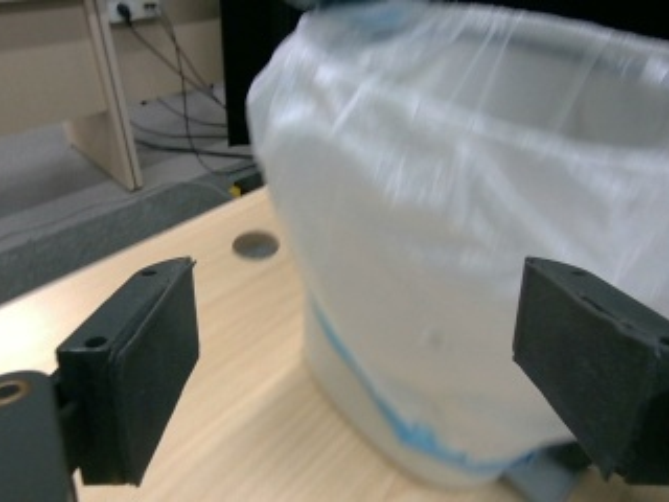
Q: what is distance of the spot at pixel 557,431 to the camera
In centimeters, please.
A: Somewhere near 21.9 centimeters.
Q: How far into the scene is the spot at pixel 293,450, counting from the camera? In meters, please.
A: 0.310 meters, roughly.
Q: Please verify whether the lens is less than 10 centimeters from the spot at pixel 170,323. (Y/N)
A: Y
